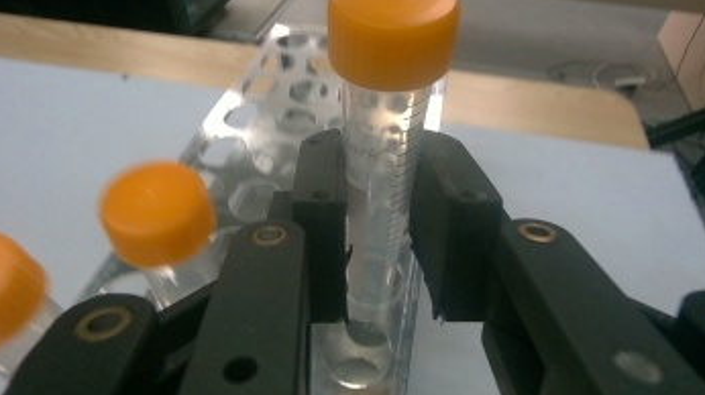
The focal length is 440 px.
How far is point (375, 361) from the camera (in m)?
0.11
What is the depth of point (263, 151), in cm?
18.2
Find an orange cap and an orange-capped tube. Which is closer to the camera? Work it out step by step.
Orange cap: pixel (392, 5), depth ≈ 6.1 cm
Orange-capped tube: pixel (157, 220), depth ≈ 8.4 cm
Depths: 6.1 < 8.4
Closer: orange cap
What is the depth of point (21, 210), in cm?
25.4
